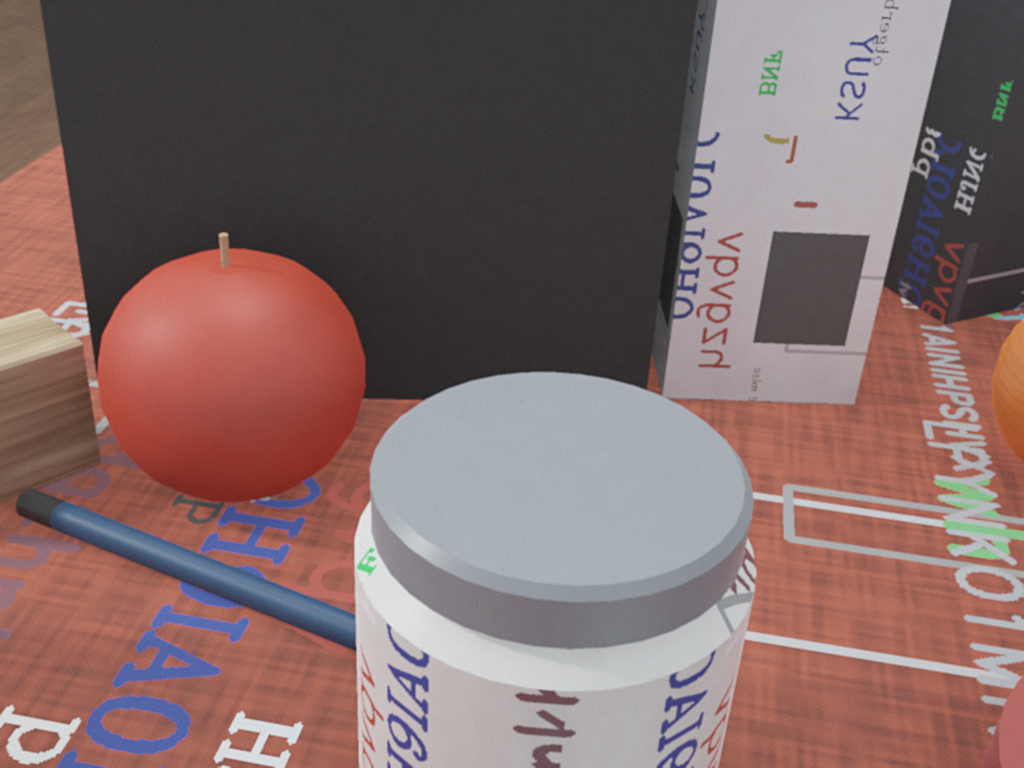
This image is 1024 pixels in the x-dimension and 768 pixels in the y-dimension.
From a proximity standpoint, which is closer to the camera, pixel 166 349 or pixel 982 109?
pixel 166 349

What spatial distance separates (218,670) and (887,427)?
0.26m

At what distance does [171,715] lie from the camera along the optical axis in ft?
0.99

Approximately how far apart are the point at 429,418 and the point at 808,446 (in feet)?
0.70

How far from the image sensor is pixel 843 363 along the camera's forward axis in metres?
0.44

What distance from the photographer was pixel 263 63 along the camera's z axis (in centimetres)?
36.9

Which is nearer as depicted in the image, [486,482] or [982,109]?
[486,482]

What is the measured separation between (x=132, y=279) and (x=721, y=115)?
0.21 meters

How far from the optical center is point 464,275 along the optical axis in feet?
1.34

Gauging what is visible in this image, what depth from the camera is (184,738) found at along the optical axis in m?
0.29

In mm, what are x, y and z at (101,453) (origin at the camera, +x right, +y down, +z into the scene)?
(-138, 23, 396)

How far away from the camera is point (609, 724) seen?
0.709 feet

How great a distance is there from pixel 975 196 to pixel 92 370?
355 millimetres

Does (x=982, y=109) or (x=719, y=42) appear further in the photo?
(x=982, y=109)

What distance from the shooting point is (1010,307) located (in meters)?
0.52

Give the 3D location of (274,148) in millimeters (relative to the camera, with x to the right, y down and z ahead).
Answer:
(-77, -76, 383)

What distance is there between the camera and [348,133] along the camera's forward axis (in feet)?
1.25

